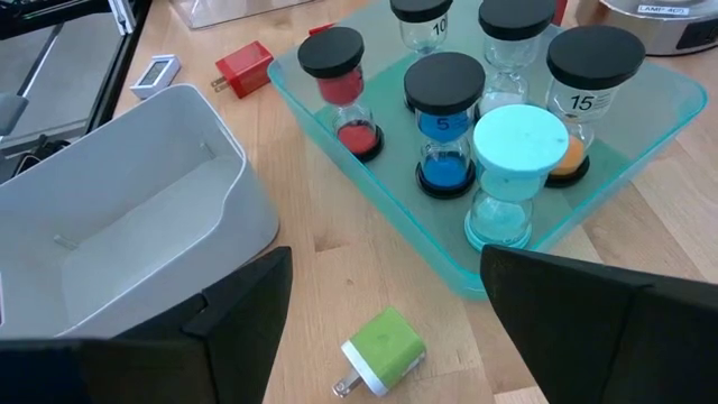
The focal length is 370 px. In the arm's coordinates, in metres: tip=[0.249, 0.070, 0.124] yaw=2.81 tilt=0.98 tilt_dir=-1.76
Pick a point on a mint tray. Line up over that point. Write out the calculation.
Mint tray: pixel (662, 99)
Spot straight below the gripper: (421, 348)
Error right in the picture ≈ 0.168 m
Error up in the picture ≈ 0.136 m
Picture right, in the arm's axes = (cos(yaw), sin(yaw)) = (cos(2.81), sin(2.81)) = (-0.946, 0.326)
Picture up, in the arm's axes = (-sin(yaw), cos(yaw)) = (-0.326, -0.946)
Move = error right × picture right + error up × picture up = 0.168 × (-0.946, 0.326) + 0.136 × (-0.326, -0.946) = (-0.203, -0.074) m
Target = tip + move = (0.249, 0.070) + (-0.203, -0.074) = (0.046, -0.004) m
Length of the move = √((-0.203)² + (-0.074)²) = 0.216 m
Lined up before moving (within 0.02 m)? 0.216 ≥ 0.02, so no
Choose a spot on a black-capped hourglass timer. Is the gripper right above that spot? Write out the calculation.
Black-capped hourglass timer: pixel (330, 54)
Spot straight below the gripper: (421, 348)
Error right in the picture ≈ -0.037 m
Error up in the picture ≈ 0.171 m
Picture right, in the arm's axes = (cos(yaw), sin(yaw)) = (cos(2.81), sin(2.81)) = (-0.946, 0.326)
Picture up, in the arm's axes = (-sin(yaw), cos(yaw)) = (-0.326, -0.946)
Move = error right × picture right + error up × picture up = -0.037 × (-0.946, 0.326) + 0.171 × (-0.326, -0.946) = (-0.021, -0.174) m
Target = tip + move = (0.249, 0.070) + (-0.021, -0.174) = (0.228, -0.104) m
Length of the move = √((-0.021)² + (-0.174)²) = 0.175 m
Lined up (within 0.02 m)? 0.175 ≥ 0.02, so no
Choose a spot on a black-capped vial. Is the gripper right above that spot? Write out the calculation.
Black-capped vial: pixel (444, 77)
Spot straight below the gripper: (421, 348)
Error right in the picture ≈ 0.032 m
Error up in the picture ≈ 0.132 m
Picture right, in the arm's axes = (cos(yaw), sin(yaw)) = (cos(2.81), sin(2.81)) = (-0.946, 0.326)
Picture up, in the arm's axes = (-sin(yaw), cos(yaw)) = (-0.326, -0.946)
Move = error right × picture right + error up × picture up = 0.032 × (-0.946, 0.326) + 0.132 × (-0.326, -0.946) = (-0.073, -0.114) m
Target = tip + move = (0.249, 0.070) + (-0.073, -0.114) = (0.176, -0.044) m
Length of the move = √((-0.073)² + (-0.114)²) = 0.135 m
Lined up (within 0.02 m)? 0.135 ≥ 0.02, so no
